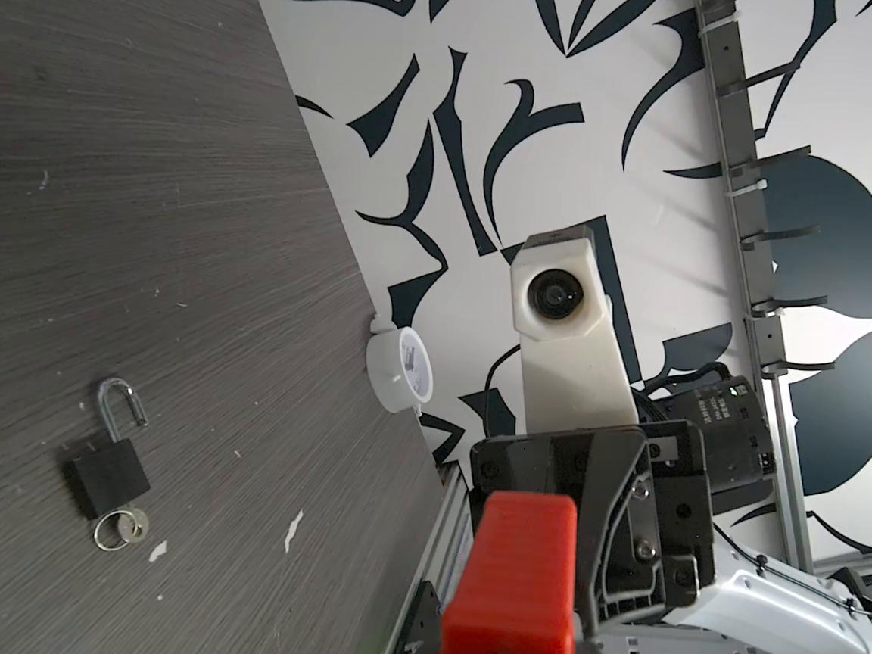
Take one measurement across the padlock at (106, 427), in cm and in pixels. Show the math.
Actual size ≈ 6.5 cm
Endpoints: (105, 379), (108, 512)
Size in the image = √((108 - 105)² + (512 - 379)²) = 133 px
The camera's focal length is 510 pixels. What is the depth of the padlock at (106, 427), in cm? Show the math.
Depth = focal length · actual size / size in the image = 510 · 6.5 / 133 = 24.9 cm
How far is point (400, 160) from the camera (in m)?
0.616
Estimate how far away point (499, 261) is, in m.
0.644
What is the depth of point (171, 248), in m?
0.332
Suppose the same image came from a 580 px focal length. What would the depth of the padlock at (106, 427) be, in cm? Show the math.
Depth = focal length · actual size / size in the image = 580 · 6.5 / 133 = 28.3 cm
